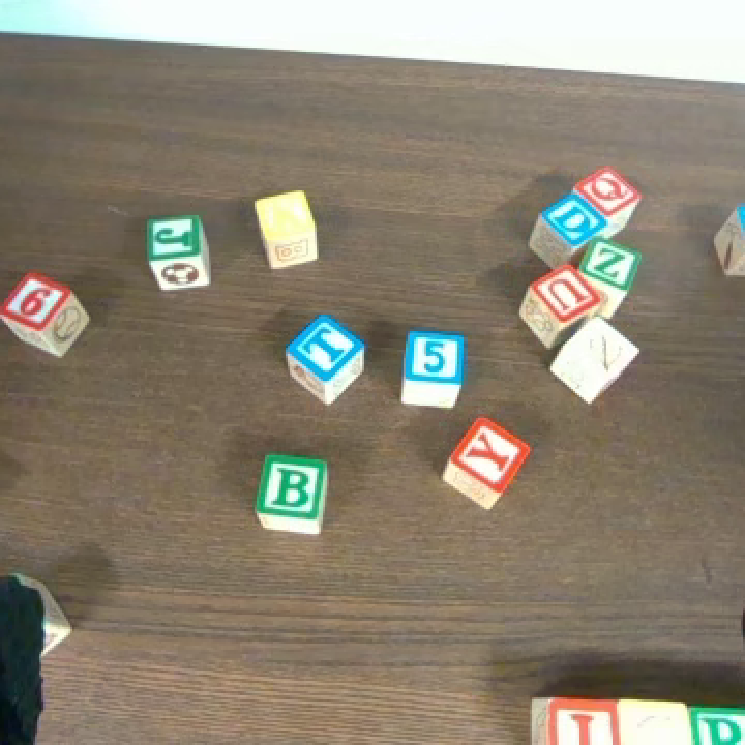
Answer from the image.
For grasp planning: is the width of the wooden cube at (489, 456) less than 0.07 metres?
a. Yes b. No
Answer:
a
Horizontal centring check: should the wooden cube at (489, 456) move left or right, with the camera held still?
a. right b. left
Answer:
b
